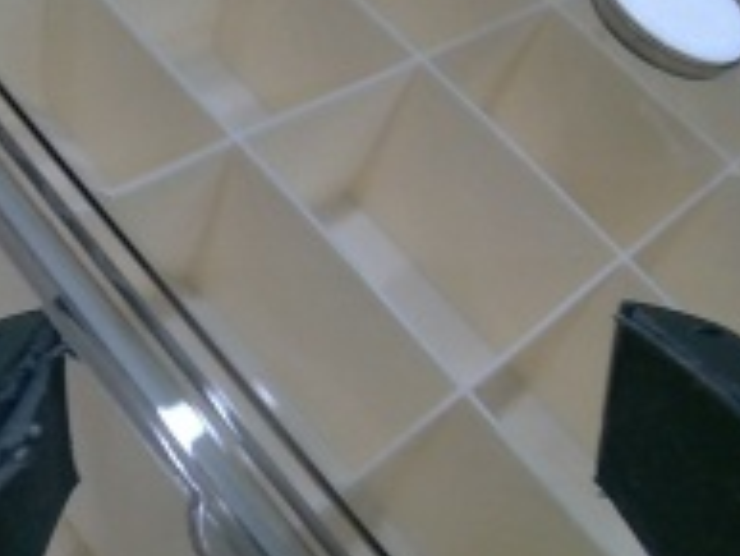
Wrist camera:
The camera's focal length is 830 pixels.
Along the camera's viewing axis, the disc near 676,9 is 18 centimeters out.
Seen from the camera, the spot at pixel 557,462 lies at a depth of 20 centimeters.
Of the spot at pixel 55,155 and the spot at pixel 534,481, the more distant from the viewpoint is the spot at pixel 534,481.
